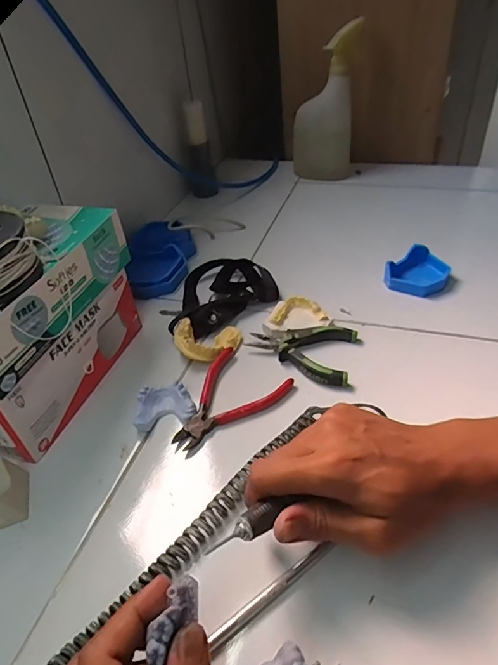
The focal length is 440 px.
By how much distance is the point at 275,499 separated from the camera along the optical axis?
11.15 inches

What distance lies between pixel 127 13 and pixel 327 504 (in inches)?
30.56

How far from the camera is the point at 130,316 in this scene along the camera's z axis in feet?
1.64

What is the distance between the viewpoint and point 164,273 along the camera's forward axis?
22.77 inches

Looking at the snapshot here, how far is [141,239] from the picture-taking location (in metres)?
0.62

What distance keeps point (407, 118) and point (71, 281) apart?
66.6 cm

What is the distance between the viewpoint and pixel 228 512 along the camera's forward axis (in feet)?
1.12

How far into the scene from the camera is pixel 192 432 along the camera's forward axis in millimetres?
397

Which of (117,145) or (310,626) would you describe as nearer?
(310,626)

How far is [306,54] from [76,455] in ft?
2.34

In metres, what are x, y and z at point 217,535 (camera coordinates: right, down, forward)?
(-0.024, 0.154, 0.333)

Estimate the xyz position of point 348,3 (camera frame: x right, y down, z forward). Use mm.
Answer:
(155, -510, 683)

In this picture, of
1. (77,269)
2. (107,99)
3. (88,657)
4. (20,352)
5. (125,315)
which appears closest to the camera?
(88,657)

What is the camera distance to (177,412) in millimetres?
422

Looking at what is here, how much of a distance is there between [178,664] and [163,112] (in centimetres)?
77.1

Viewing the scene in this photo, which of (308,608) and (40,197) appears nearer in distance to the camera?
(308,608)

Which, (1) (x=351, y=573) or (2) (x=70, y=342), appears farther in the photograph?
(2) (x=70, y=342)

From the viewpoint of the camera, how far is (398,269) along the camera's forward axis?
55.2cm

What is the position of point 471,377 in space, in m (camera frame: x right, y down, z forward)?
(0.225, 0.046, 0.445)

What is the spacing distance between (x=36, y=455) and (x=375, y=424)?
11.54 inches

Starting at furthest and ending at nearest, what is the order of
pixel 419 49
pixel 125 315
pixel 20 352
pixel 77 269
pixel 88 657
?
pixel 419 49 → pixel 125 315 → pixel 77 269 → pixel 20 352 → pixel 88 657

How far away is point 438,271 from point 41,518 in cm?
53.5

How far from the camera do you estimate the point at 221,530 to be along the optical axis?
13.25 inches
